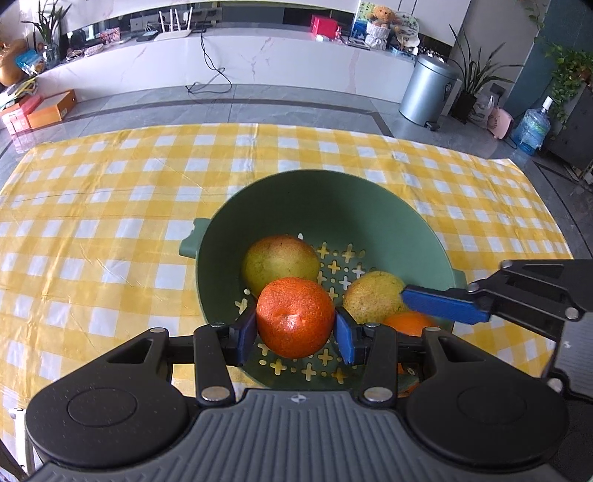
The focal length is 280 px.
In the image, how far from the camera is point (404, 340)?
3.78 inches

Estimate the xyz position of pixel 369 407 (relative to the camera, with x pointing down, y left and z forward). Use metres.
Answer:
(0.038, -0.017, 0.057)

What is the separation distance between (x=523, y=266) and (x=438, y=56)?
1954 millimetres

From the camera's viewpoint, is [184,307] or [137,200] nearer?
[184,307]

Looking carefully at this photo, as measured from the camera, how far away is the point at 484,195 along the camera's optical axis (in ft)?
1.345

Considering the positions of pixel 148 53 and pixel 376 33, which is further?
pixel 376 33

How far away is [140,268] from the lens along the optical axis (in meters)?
0.247

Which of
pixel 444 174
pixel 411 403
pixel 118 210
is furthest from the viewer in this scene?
pixel 444 174

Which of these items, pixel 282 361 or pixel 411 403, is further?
pixel 282 361

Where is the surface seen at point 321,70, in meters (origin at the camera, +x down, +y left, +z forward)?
(-0.993, -0.134, 1.316)

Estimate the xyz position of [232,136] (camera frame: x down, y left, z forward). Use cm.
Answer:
(-16.6, 9.7, 38.3)

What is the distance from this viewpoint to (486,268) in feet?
1.033

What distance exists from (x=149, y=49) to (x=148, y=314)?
1542 mm

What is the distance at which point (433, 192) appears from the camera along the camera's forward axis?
1.255 ft

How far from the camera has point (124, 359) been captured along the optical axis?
71 mm

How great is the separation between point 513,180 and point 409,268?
48.1 centimetres

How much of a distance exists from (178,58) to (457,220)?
1526mm

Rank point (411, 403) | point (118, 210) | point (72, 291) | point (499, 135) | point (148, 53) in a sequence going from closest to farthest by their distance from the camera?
point (411, 403)
point (72, 291)
point (118, 210)
point (148, 53)
point (499, 135)

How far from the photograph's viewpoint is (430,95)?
1.210 metres

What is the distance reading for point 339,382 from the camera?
21.2cm

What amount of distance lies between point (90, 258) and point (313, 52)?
148.2 centimetres

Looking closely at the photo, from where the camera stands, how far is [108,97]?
1.184 metres

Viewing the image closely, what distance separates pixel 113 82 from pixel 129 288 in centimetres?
163.1
